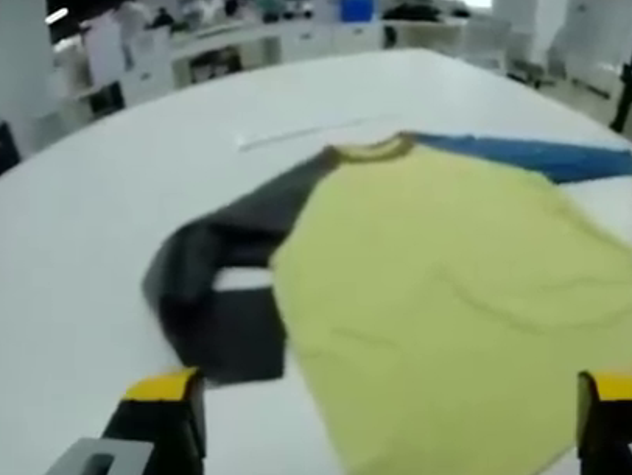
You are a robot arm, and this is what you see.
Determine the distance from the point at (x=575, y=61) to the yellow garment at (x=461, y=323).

approximately 467.5 centimetres

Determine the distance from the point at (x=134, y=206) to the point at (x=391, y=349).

approximately 40.0 centimetres

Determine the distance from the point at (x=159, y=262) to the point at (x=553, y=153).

approximately 54.3 centimetres

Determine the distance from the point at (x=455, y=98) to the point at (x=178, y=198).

approximately 56.8 centimetres

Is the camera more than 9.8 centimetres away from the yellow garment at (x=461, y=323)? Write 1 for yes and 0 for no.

1

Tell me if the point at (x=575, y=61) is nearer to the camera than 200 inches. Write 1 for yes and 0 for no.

1

